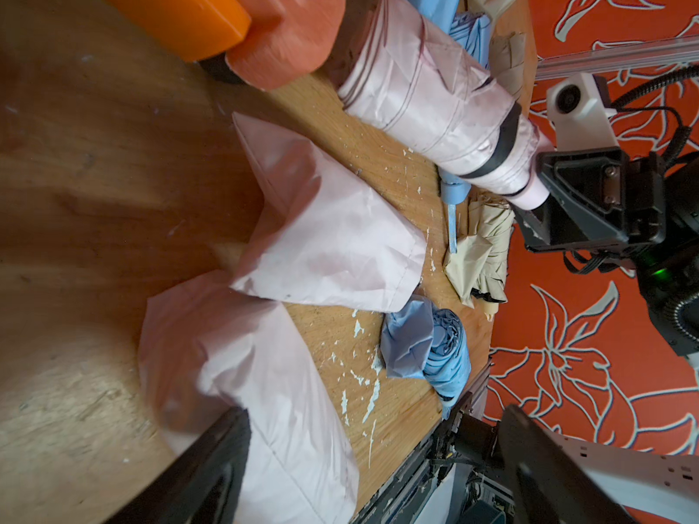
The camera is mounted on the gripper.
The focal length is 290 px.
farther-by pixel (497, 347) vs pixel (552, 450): 715 mm
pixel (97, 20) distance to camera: 101 mm
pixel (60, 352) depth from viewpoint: 110 mm
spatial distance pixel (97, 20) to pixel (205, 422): 126 mm
